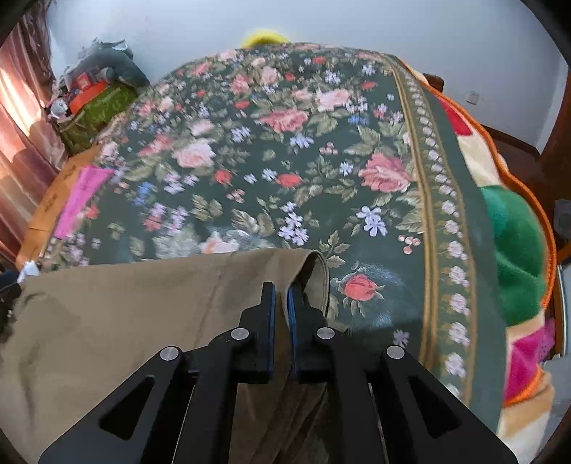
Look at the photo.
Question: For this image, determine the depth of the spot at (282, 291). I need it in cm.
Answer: 11.4

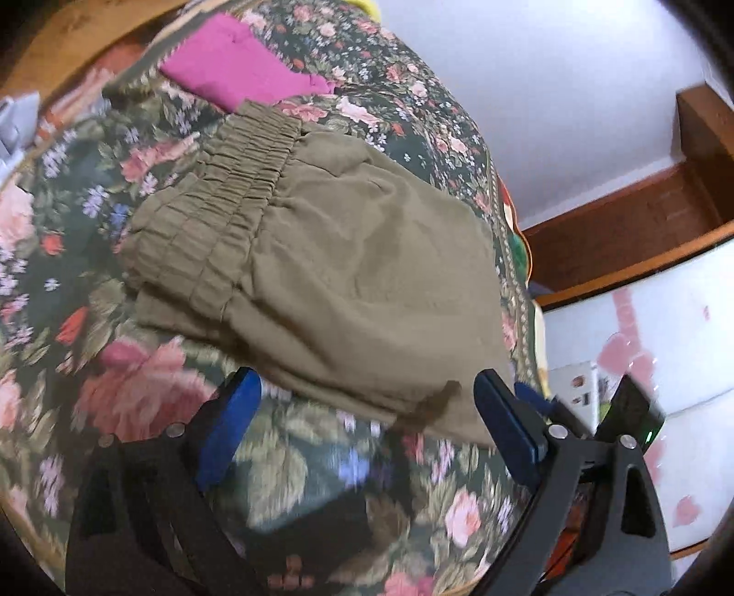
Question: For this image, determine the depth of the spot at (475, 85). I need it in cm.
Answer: 115.0

